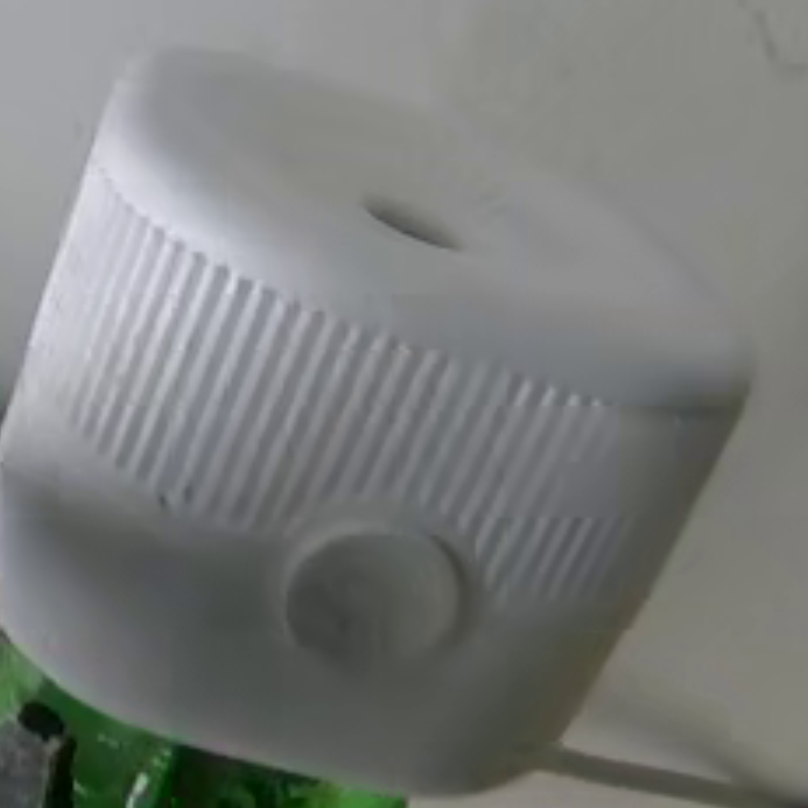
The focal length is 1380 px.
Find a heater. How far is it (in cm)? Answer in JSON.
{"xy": [369, 435], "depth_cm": 8.7}
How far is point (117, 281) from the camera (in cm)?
9.0
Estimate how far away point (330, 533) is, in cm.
9.0
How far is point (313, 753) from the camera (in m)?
0.096
